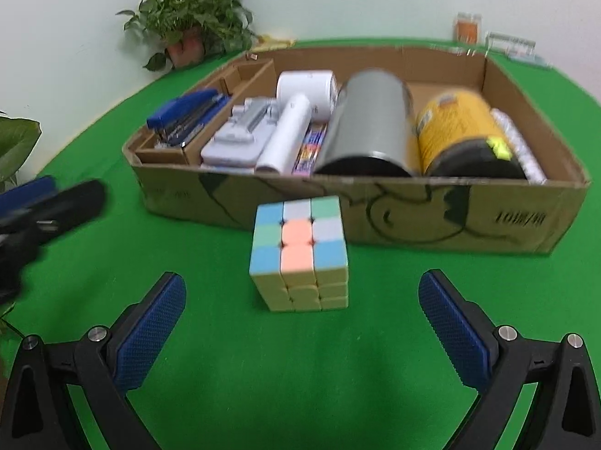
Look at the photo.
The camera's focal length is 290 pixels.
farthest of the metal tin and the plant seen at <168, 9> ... the plant
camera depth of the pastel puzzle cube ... 15.8 cm
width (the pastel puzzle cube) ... 5.8 cm
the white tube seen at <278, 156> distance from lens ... 24.2 cm
